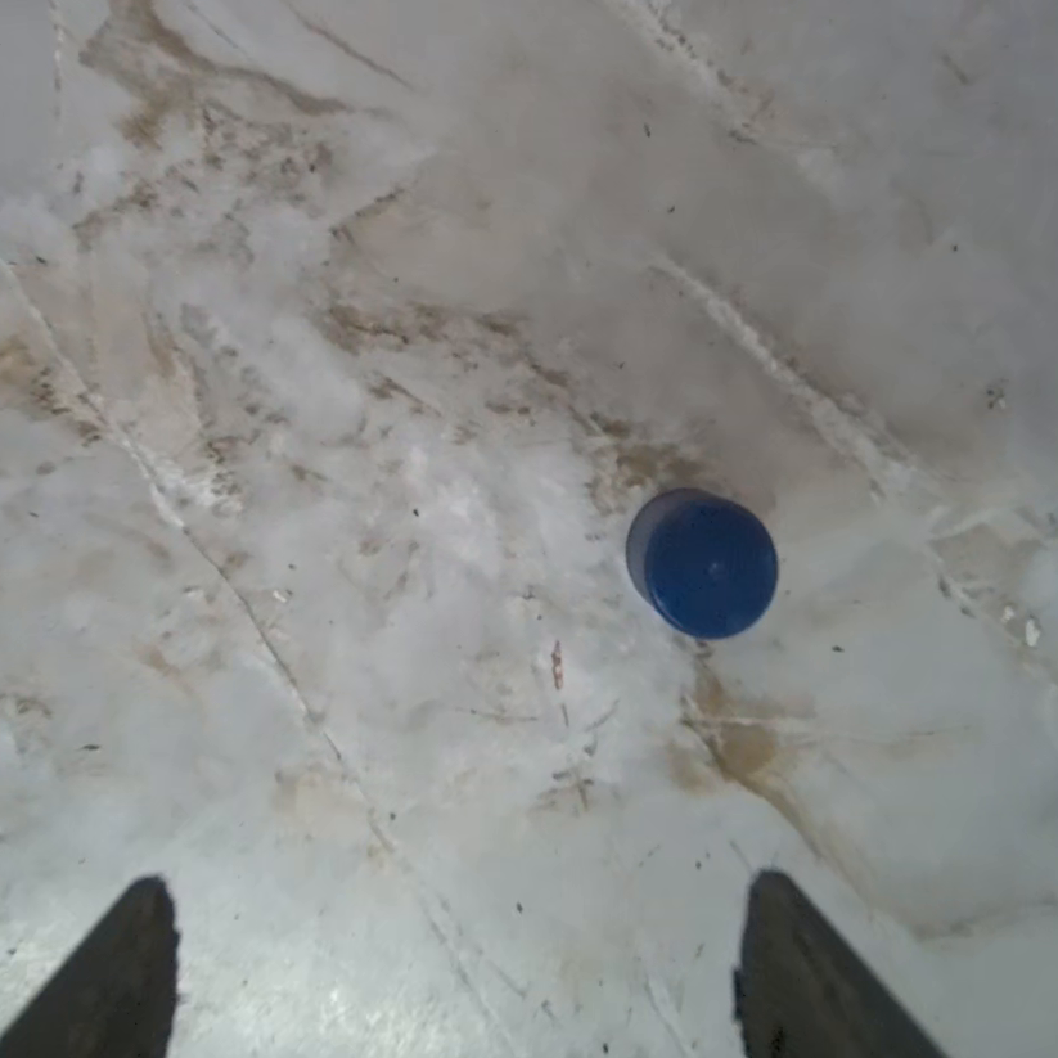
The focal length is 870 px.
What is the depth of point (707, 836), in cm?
18.4
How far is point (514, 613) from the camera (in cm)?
18.7
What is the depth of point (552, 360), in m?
0.187
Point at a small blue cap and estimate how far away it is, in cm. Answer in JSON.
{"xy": [698, 545], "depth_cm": 16.0}
